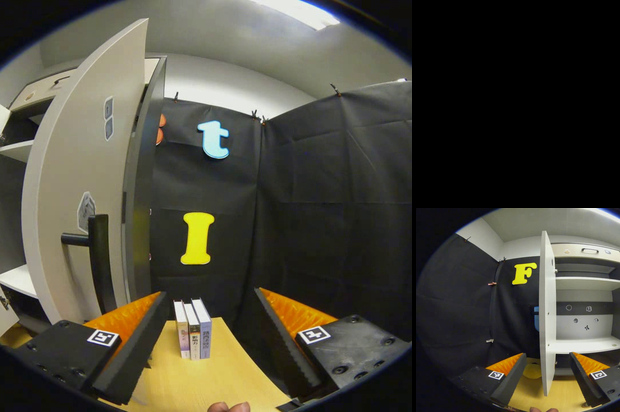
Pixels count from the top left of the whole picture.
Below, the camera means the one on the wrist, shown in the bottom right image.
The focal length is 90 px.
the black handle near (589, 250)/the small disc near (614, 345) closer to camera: small disc
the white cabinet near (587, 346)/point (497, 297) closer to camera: white cabinet near (587, 346)
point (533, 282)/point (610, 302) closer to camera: point (610, 302)
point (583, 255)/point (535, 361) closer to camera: point (583, 255)
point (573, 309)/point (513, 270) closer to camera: point (573, 309)
